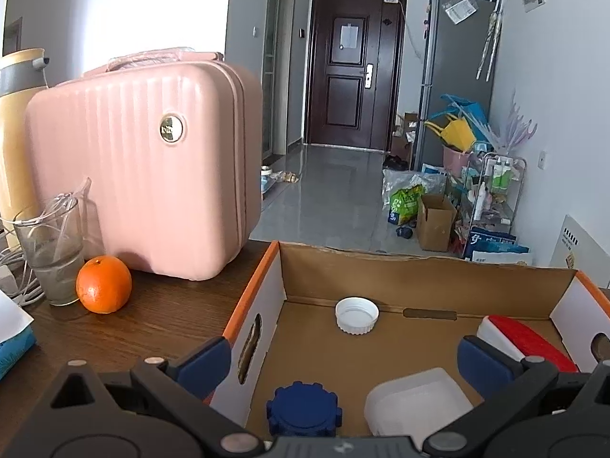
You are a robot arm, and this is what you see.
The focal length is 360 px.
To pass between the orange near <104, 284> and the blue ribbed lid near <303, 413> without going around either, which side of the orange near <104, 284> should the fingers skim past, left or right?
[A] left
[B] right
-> B
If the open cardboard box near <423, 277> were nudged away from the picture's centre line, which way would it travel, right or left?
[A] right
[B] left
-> A
